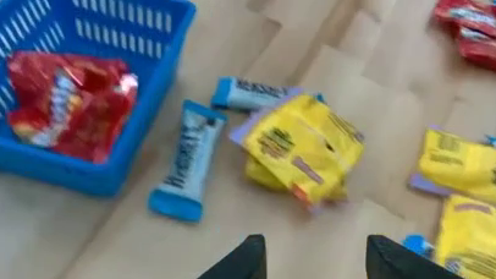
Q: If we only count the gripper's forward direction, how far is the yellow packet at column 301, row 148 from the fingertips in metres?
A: 0.164 meters
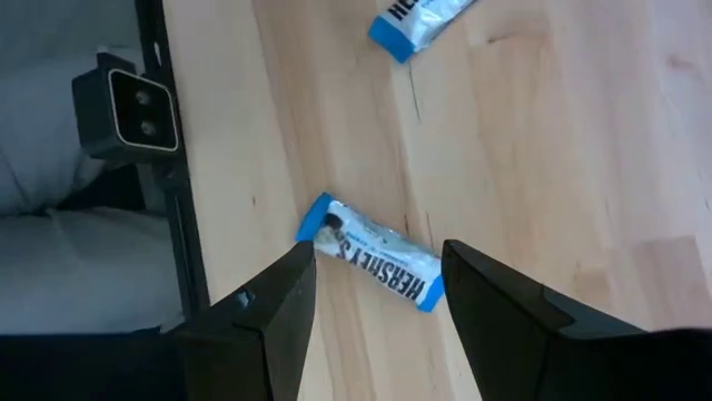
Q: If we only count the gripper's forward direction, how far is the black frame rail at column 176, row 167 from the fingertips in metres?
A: 0.129 meters
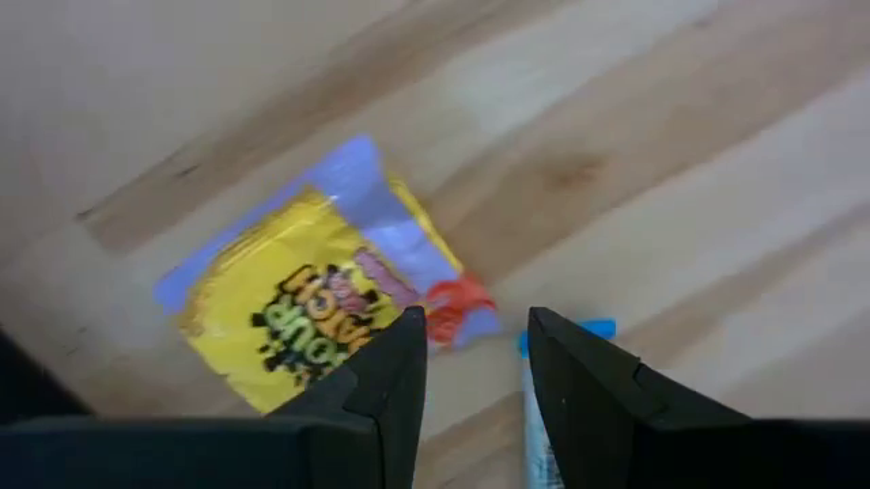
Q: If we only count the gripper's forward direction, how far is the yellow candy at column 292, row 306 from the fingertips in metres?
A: 0.022 meters
